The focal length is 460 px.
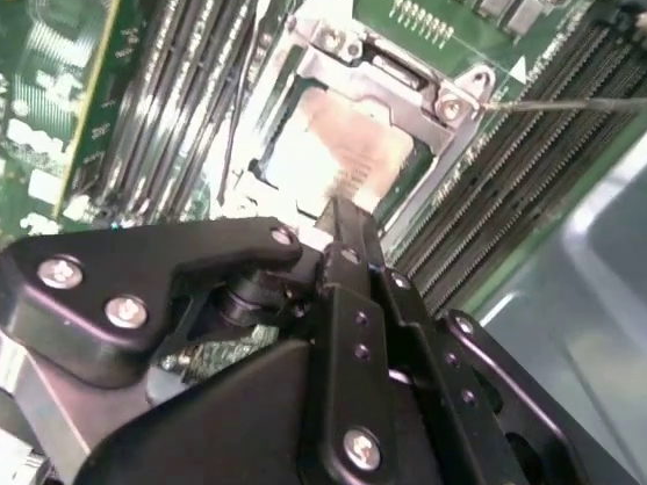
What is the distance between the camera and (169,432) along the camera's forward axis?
0.06 m

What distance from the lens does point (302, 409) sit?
0.07 metres

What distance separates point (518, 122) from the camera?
0.550 ft

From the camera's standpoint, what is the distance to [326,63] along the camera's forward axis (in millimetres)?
152

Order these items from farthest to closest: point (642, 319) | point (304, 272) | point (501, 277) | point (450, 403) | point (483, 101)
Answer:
point (501, 277) → point (483, 101) → point (642, 319) → point (304, 272) → point (450, 403)

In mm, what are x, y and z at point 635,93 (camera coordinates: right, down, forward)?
(108, -52, 161)

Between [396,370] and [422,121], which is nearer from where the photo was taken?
[396,370]

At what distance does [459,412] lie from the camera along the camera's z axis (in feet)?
0.27

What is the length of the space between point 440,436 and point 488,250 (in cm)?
12.7

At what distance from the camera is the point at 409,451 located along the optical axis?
7.8 centimetres

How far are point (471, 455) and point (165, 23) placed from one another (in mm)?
150

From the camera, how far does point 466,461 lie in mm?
73

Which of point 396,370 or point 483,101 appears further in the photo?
point 483,101

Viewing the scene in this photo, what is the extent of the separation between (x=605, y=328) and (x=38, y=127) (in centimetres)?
21.4

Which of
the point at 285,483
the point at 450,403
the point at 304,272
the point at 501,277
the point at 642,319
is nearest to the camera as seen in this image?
the point at 285,483

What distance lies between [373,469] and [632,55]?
161 millimetres

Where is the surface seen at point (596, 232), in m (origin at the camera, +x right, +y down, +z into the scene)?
(0.104, -0.004, 0.176)

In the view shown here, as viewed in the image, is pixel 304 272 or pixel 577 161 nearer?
pixel 304 272

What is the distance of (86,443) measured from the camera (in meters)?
0.06

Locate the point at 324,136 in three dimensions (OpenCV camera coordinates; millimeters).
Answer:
(0, -37, 163)

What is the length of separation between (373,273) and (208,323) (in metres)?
0.05

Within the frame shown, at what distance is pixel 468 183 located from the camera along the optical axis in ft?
0.59

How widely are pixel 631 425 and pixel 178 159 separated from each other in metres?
0.17
